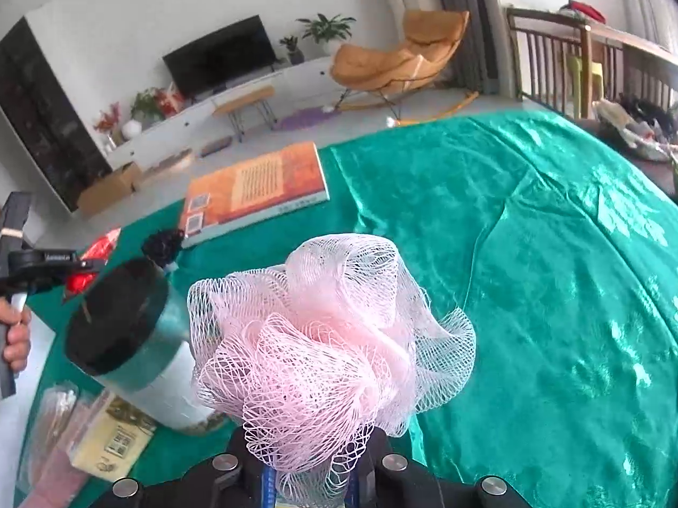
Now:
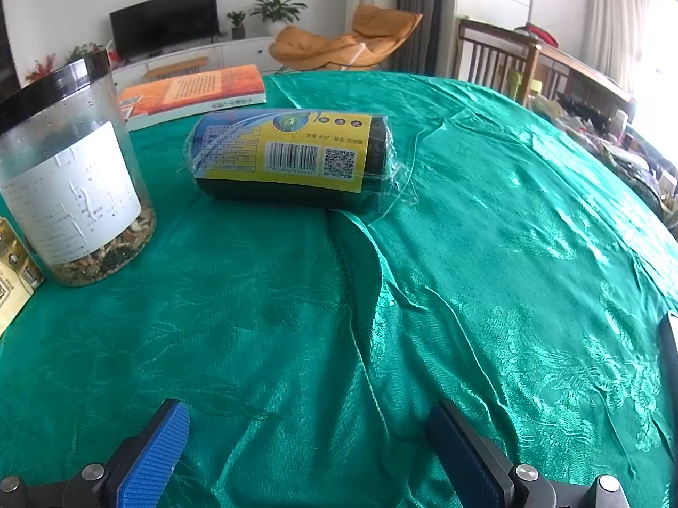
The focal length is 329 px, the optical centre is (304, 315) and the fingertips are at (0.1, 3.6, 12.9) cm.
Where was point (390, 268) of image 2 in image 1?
[423, 442]
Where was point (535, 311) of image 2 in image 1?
[548, 472]
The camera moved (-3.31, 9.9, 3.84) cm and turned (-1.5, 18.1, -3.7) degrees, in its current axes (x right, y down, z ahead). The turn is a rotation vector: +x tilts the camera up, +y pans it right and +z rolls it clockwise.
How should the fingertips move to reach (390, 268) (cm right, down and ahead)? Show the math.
Same point in image 1: (423, 442)
Lens distortion: too large to triangulate
Depth ≈ 15.8 cm
Right of the camera ≈ 4.3 cm
Down from the camera ≈ -2.3 cm
From the fingertips = (right, down, depth) - fingertips = (4.3, -2.3, 15.8) - (0.1, 3.6, 12.9) = (4.2, -5.9, 2.9) cm
Between the fingers? no
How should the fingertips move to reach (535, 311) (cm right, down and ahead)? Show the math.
Same point in image 1: (548, 472)
Lens distortion: too large to triangulate
Depth ≈ 14.1 cm
Right of the camera ≈ 12.1 cm
Down from the camera ≈ -0.2 cm
From the fingertips = (right, down, depth) - fingertips = (12.1, -0.2, 14.1) - (0.1, 3.6, 12.9) = (12.0, -3.8, 1.2) cm
Between the fingers? no
